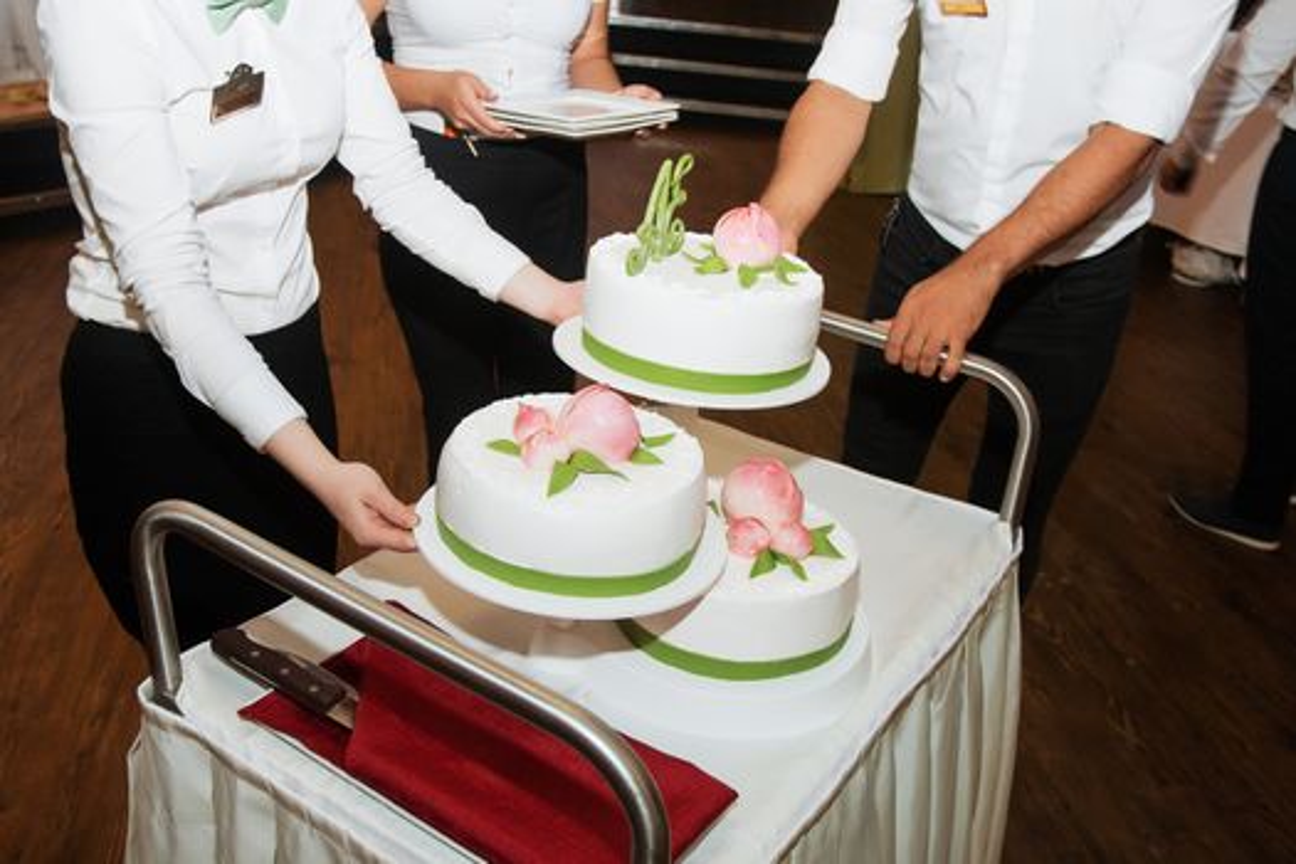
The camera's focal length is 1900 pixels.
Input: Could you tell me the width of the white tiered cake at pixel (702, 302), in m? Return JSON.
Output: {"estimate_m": 0.25}
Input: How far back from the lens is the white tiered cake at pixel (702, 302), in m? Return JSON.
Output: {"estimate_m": 1.94}
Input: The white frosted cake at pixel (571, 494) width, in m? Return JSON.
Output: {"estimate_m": 0.25}
